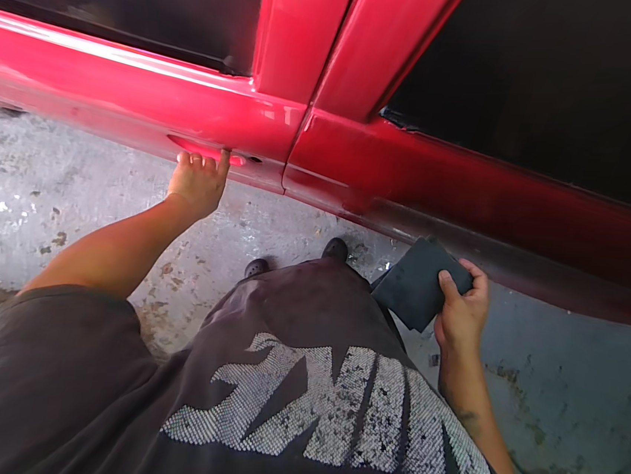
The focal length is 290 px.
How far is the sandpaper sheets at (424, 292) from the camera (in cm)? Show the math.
Endpoints: (395, 314), (453, 257)
True size: about 14.9 cm
Size in the image = sqrt((453 - 395)^2 + (314 - 257)^2) = 81 px
Distance from the camera = focal length * true size / size in the image = 290 * 14.9 / 81 = 53.3 cm
